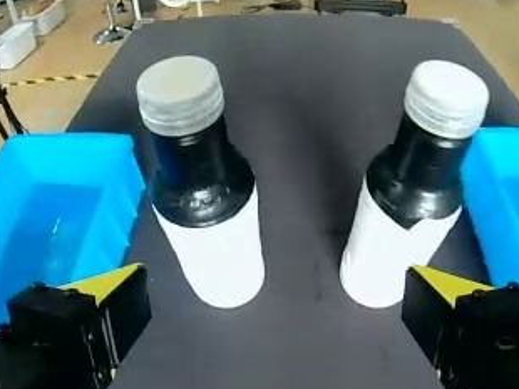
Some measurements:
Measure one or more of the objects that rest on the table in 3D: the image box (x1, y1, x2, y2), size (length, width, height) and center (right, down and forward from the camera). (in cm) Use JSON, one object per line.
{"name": "black and white bottle", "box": [136, 55, 265, 309], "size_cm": [5.3, 5.2, 19.6], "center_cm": [-3.0, 2.1, 22.0]}
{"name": "black and white bottle", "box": [340, 60, 489, 309], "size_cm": [5.2, 5.0, 19.7], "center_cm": [8.7, 2.2, 21.1]}

